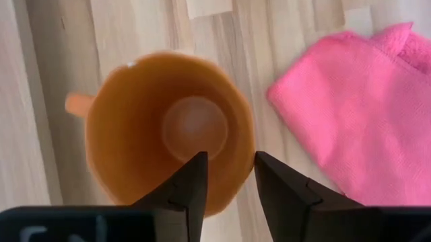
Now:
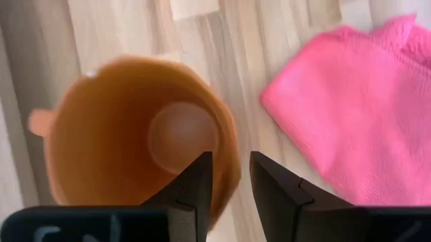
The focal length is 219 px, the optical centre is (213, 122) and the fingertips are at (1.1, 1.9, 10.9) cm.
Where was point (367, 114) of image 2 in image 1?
[364, 112]
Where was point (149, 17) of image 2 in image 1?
[167, 14]
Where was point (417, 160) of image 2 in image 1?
[407, 155]
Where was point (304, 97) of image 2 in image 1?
[308, 95]
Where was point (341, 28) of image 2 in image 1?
[344, 33]
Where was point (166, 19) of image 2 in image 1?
[182, 16]
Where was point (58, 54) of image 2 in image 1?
[79, 47]
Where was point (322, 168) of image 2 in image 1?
[321, 160]
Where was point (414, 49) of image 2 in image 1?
[410, 54]
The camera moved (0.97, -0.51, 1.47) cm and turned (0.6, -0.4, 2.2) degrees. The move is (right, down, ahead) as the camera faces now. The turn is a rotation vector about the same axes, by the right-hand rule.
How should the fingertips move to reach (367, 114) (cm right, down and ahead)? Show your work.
In image 1: (364, 112)
Lens distortion: small
With the camera's turn undone = (364, 112) rotated by (-0.6, 0.4, -2.2) degrees = (366, 108)
Parallax in y = 108 − 114 = -6 px, too small to triangulate
Depth ≈ 16.0 cm
Right of the camera = (x − centre x) × depth / focal length = (367 − 213) × 16.0 / 219 = 11.3 cm
Down from the camera = (y − centre y) × depth / focal length = (114 − 122) × 16.0 / 219 = -0.6 cm
From the fingertips = (right, down, depth) − fingertips = (11.3, -0.6, 16.0) − (1.1, 1.9, 10.9) = (10.2, -2.5, 5.1) cm
If I closed now, would that point be between the fingertips? no
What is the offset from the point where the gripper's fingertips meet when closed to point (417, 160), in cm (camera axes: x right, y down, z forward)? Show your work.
In image 1: (407, 155)
Lens distortion: small
With the camera's turn undone = (407, 155) rotated by (-0.6, 0.4, -2.2) degrees = (411, 150)
Parallax in y = 150 − 160 = -10 px
Pixels from centre = 150 − 122 = 28 px
Depth = (focal length × move down − pixels from centre × move ahead) / parallax = (219 × (-0.51) − 28 × 1.47) / (-10) = (-111.69 − 41.16) / (-10) = -152.85 / (-10) = 15.3 cm
Right of the camera ≈ 14.4 cm
Down from the camera ≈ 2.7 cm
From the fingertips = (right, down, depth) − fingertips = (14.4, 2.7, 15.3) − (1.1, 1.9, 10.9) = (13.3, 0.8, 4.4) cm
If I closed now, would that point be between the fingertips? no
